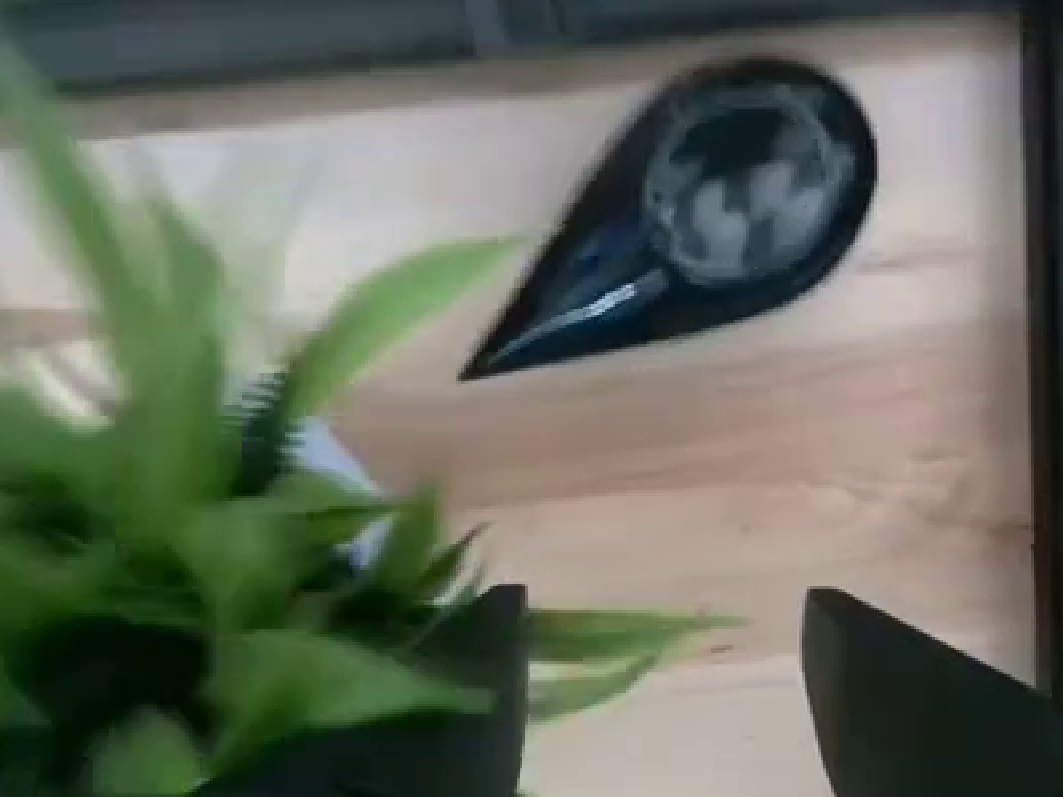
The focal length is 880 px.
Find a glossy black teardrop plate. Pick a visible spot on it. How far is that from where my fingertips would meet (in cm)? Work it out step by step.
Where the fingertips would meet: pixel (673, 621), depth ~ 10.9 cm
Glossy black teardrop plate: pixel (717, 214), depth ~ 18.2 cm
Ahead = object depth - fingertip depth = 18.2 - 10.9 = 7.3 cm
Right of the fingertips ~ 1.6 cm
Down from the fingertips ~ -7.2 cm
Total distance = sqrt(ahead**2 + right**2 + down**2) = sqrt(7.3**2 + 1.6**2 + (-7.2)**2) = 10.4 cm
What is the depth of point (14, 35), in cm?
17.0
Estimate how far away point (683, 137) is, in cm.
18.0
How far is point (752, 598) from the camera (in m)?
0.205
